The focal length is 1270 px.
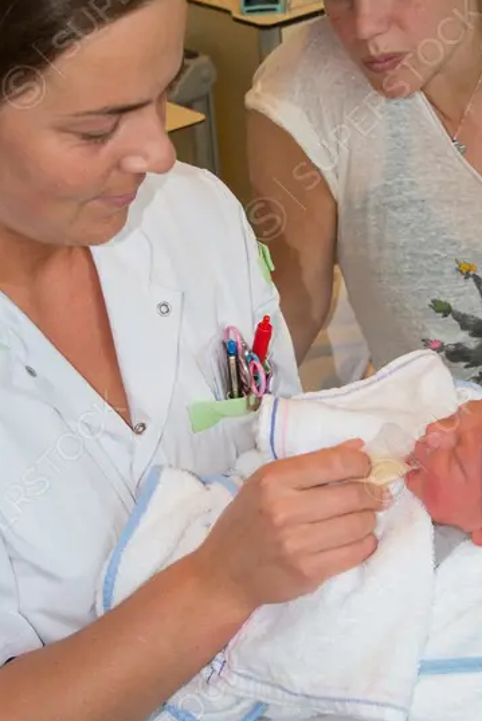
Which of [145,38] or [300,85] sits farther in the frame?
[300,85]

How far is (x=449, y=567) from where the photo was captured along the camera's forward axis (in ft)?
4.00

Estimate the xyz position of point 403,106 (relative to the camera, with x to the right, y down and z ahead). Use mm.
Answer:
(222, -346, 1735)

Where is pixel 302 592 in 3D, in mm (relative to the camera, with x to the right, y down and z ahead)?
(55, 208, 1133)

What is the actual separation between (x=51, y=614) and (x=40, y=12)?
1.85 ft

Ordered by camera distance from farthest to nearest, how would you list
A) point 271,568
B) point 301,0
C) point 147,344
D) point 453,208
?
point 301,0, point 453,208, point 147,344, point 271,568

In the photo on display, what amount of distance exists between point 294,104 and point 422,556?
0.80m

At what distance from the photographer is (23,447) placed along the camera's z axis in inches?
47.7

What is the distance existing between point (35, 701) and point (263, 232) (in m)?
0.91

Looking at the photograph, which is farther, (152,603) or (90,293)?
(90,293)

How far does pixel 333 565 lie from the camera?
1119 millimetres

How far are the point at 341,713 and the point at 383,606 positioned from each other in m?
0.11

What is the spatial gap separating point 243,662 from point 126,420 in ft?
0.91

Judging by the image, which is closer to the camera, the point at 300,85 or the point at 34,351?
the point at 34,351

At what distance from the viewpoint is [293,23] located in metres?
2.80

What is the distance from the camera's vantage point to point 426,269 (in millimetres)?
1778

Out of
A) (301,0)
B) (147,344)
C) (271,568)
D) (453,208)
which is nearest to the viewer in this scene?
(271,568)

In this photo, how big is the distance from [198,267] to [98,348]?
0.16m

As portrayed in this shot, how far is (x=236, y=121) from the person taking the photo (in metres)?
3.02

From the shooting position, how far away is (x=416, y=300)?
179 cm

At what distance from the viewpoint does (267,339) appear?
1.46 meters

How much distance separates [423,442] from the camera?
1.24 m

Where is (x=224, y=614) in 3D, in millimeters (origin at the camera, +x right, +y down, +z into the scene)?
(-14, 226, 1126)
